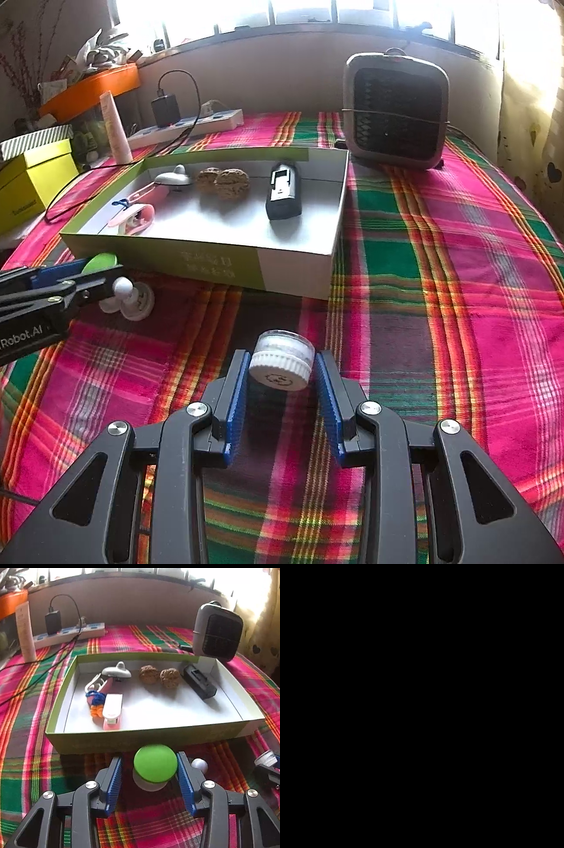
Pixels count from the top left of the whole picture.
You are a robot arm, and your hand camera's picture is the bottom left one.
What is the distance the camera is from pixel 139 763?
10.2 cm

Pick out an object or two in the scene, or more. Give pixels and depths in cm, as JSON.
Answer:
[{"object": "pink clip", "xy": [112, 711], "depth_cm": 14.2}, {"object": "black block", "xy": [200, 682], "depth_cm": 20.2}, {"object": "green lid", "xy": [155, 763], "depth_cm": 10.2}, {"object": "shallow green-and-white box", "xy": [150, 739], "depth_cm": 12.6}]

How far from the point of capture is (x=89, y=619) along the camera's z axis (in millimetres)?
478

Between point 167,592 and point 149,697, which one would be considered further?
point 167,592

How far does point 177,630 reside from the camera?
0.486 metres

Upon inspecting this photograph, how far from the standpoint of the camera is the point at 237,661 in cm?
35.5

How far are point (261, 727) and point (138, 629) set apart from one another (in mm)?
431

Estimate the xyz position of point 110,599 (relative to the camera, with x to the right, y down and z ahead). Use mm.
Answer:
(-117, -411, 445)

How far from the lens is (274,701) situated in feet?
0.763

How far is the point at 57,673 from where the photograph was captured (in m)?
0.229

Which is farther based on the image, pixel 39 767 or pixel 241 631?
pixel 241 631

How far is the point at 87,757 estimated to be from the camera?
0.433 ft

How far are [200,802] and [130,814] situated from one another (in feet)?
0.215

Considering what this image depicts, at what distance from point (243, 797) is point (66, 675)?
20.4cm

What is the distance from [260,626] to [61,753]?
0.893 meters

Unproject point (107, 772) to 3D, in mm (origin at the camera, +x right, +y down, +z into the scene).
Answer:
(-22, 42, 90)

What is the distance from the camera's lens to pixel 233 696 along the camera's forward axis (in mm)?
200

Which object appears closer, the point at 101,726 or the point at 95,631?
the point at 101,726
